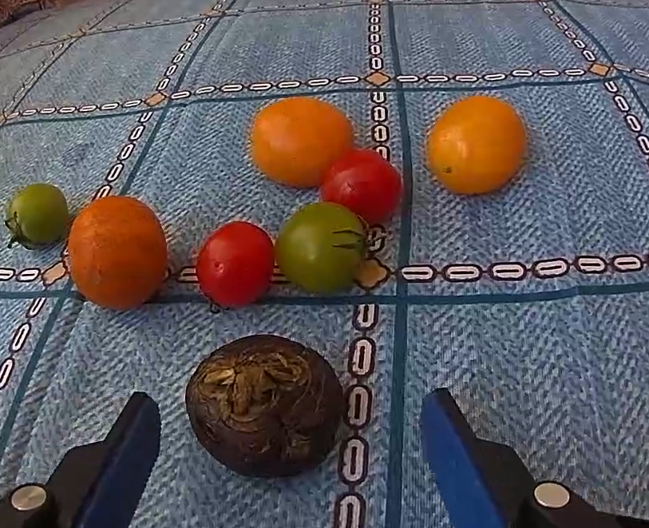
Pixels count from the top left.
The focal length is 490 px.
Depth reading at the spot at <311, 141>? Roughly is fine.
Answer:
About 18 cm.
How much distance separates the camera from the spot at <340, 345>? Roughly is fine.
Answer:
I'd say 15 cm.
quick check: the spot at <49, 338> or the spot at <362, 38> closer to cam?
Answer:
It looks like the spot at <49, 338> is nearer.
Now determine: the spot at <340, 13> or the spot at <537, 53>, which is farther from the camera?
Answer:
The spot at <340, 13> is the farther one.
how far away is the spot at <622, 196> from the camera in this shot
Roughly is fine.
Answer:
18 cm, roughly.
